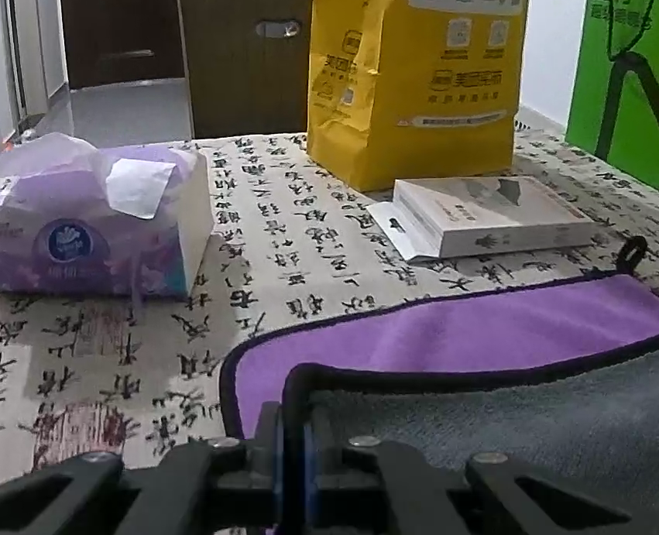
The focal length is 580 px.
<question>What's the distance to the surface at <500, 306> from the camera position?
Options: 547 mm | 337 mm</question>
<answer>337 mm</answer>
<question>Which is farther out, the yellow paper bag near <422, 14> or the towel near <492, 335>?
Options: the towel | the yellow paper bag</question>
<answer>the yellow paper bag</answer>
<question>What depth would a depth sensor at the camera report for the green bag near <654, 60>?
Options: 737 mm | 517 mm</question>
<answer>517 mm</answer>
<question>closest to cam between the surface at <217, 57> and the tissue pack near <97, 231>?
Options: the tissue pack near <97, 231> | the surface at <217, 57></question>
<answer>the tissue pack near <97, 231></answer>
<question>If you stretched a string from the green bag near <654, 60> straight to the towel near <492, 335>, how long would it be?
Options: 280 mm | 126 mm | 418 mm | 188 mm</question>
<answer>418 mm</answer>
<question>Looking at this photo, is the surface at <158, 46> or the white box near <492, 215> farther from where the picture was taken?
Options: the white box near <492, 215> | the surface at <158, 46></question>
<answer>the surface at <158, 46></answer>
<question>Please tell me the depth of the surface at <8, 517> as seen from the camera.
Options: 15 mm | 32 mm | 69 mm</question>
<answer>69 mm</answer>
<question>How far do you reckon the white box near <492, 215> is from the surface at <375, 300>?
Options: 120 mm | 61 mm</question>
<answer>120 mm</answer>
